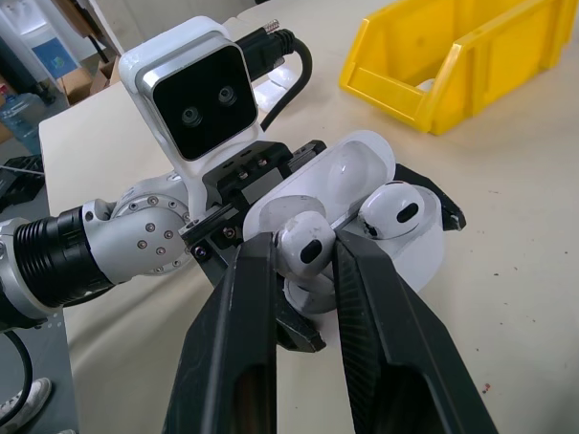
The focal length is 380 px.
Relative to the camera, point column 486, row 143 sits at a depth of 0.30 m.
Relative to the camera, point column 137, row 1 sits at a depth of 1.04 m.
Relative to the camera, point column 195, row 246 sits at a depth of 0.16 m.
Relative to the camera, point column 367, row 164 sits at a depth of 0.12 m.
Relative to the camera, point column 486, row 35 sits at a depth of 0.28 m.
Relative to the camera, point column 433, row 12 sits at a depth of 0.38 m.
